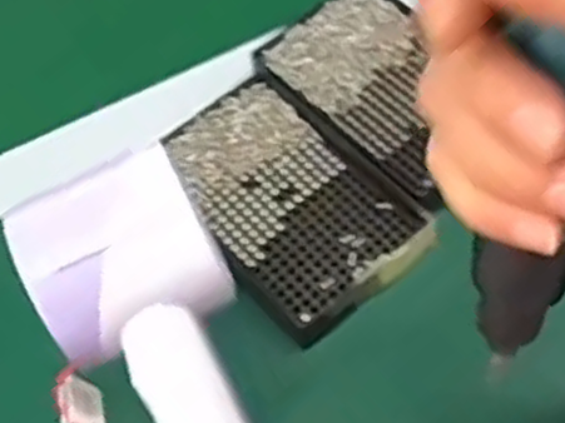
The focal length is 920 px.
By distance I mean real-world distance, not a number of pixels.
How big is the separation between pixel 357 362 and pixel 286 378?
0.043 m

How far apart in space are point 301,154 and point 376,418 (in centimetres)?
16.6

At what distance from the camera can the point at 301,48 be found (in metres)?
0.526

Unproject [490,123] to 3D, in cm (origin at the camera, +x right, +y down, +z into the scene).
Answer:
(5.2, -2.2, 22.8)

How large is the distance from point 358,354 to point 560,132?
1.101ft

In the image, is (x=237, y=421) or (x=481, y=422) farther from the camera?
(x=481, y=422)

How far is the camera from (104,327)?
314 mm

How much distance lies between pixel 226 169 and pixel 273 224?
1.62 inches

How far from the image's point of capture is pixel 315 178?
49.0 centimetres

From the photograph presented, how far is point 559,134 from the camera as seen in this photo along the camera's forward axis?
218 millimetres

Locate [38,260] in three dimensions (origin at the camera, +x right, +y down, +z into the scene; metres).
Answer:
(-0.079, 0.016, 0.309)

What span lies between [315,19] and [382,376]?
0.695ft

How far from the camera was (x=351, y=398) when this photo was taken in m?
0.539

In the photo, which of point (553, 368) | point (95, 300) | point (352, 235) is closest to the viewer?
point (95, 300)

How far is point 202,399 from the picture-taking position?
31.5cm

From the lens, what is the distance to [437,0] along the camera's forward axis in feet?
0.692

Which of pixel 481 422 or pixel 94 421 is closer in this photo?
pixel 94 421

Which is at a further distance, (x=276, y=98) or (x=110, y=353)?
(x=276, y=98)

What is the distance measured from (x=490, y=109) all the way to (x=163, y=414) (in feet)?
0.527

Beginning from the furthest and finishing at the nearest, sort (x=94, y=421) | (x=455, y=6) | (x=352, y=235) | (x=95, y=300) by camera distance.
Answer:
(x=352, y=235) > (x=94, y=421) > (x=95, y=300) > (x=455, y=6)

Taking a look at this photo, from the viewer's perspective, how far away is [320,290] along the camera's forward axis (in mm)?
454

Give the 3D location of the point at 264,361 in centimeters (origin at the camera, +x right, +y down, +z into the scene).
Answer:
(-1.0, 8.7, 53.5)

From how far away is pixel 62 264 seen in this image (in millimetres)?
308
